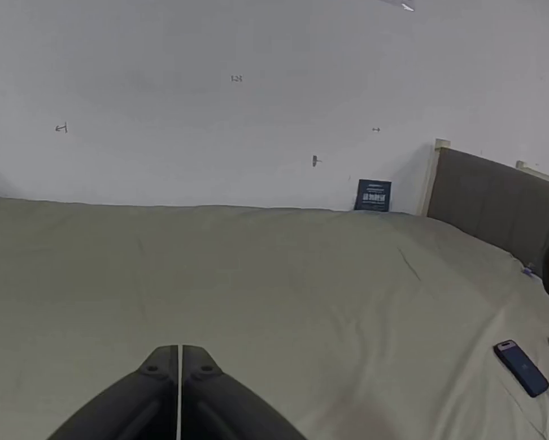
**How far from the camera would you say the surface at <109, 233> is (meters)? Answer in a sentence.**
The depth of the surface at <109, 233> is 0.77m.

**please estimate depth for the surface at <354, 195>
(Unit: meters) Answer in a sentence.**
The z-distance from the camera to the surface at <354, 195> is 1.39m.

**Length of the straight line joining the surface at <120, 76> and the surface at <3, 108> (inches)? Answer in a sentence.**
A straight line from the surface at <120, 76> to the surface at <3, 108> would be 19in long.

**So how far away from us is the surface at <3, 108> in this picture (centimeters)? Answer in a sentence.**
The distance from the camera to the surface at <3, 108> is 85cm.

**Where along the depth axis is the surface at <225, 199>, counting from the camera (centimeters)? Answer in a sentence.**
The distance between the lens and the surface at <225, 199> is 123cm.

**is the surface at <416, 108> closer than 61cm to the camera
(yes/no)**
no

